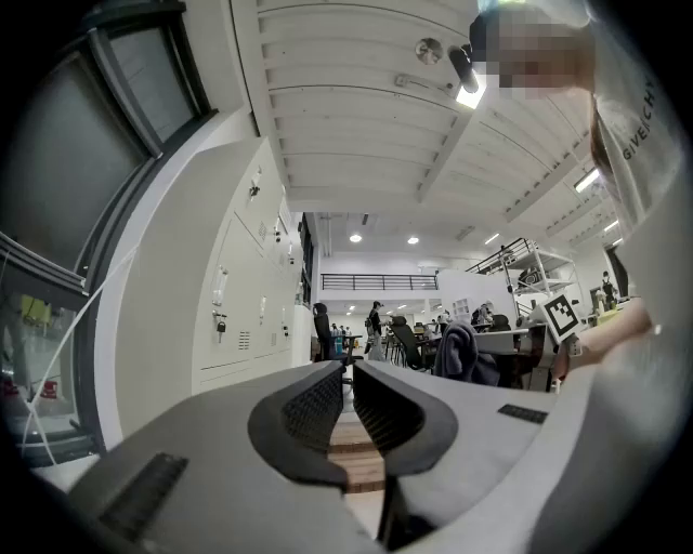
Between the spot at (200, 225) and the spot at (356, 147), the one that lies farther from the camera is the spot at (356, 147).
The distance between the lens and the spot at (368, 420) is 3 in.
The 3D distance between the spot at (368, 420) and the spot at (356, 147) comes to 84 in.
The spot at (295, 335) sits 48 in from the camera.
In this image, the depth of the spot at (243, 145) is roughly 21 in.
